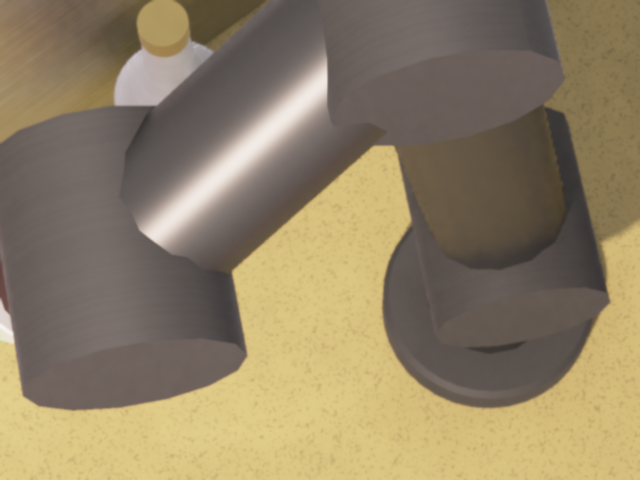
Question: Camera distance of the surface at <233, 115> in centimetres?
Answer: 113

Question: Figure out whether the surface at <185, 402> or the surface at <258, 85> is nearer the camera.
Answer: surface at <258, 85>

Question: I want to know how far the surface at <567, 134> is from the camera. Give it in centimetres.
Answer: 151

